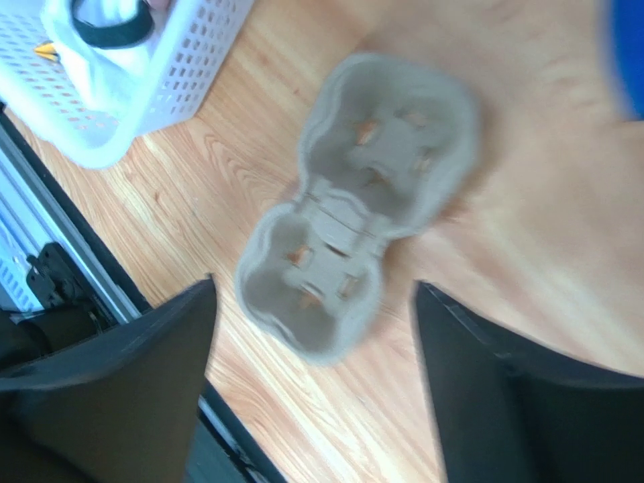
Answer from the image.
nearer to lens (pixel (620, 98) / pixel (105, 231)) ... Pixel (620, 98).
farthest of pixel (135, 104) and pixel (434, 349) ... Pixel (135, 104).
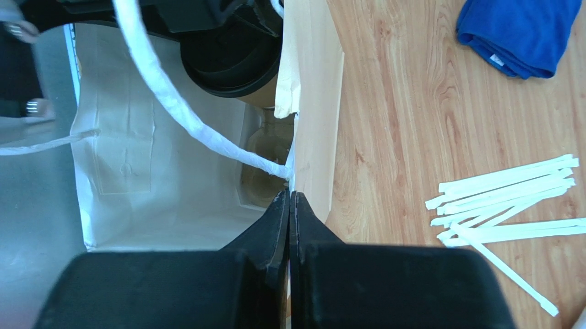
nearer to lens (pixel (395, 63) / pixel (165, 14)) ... Pixel (165, 14).
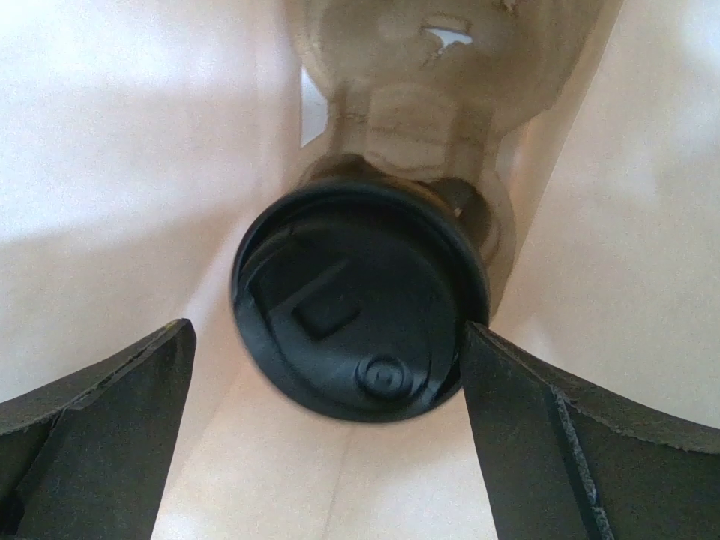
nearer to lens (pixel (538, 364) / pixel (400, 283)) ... Pixel (538, 364).
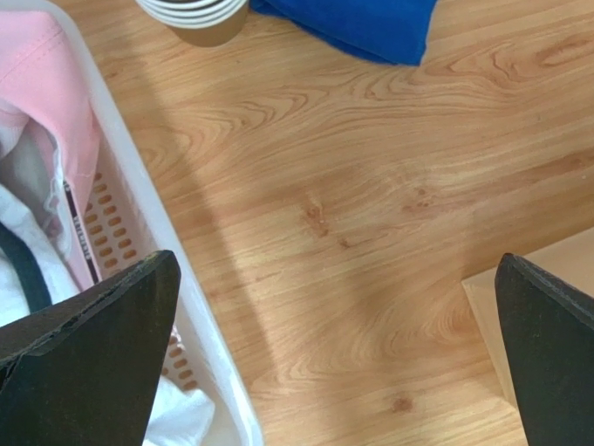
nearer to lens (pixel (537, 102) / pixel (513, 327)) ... Pixel (513, 327).
